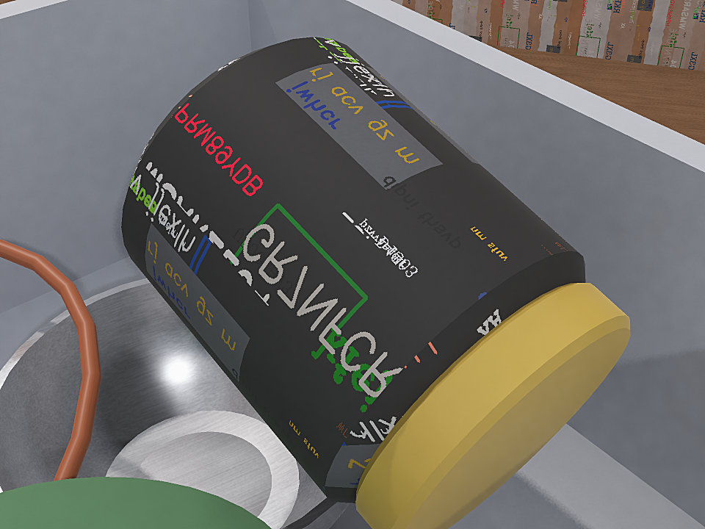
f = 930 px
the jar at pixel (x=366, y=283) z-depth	19.6cm
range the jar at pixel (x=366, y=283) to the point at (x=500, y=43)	231.1cm
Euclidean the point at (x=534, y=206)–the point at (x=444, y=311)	11.5cm
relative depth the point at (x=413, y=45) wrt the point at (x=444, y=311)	11.8cm
